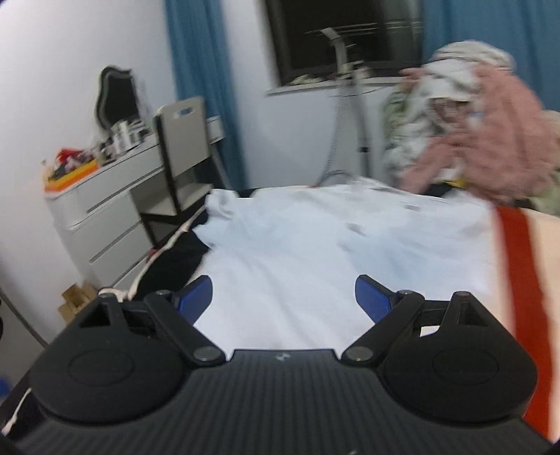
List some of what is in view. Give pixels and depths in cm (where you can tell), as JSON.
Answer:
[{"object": "pale white-blue cotton garment", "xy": [315, 245], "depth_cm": 40.8}, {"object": "grey-white chair", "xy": [182, 158], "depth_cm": 123.3}, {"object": "bed", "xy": [546, 252]}]

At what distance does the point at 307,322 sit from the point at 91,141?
1591 mm

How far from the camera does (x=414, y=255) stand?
35.2 cm

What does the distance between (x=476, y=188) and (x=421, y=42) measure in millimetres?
1044

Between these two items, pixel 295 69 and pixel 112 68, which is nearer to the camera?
pixel 112 68

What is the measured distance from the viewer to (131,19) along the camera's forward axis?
1.174 m

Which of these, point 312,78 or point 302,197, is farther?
point 312,78

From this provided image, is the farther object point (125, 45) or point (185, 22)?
point (185, 22)

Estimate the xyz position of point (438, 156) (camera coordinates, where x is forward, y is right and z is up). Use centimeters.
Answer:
(88.9, 61.3, 24.3)

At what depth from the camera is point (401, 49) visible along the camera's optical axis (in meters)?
1.242

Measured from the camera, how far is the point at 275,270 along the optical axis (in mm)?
377

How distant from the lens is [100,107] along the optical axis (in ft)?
3.781

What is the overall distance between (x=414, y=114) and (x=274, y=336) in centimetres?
103.1

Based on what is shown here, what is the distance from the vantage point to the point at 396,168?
41.73 inches

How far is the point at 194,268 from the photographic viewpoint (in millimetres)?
400

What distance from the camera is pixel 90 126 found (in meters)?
1.165

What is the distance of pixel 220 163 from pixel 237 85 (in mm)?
592

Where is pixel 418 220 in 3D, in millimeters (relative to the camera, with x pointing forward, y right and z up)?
(411, 233, -5)
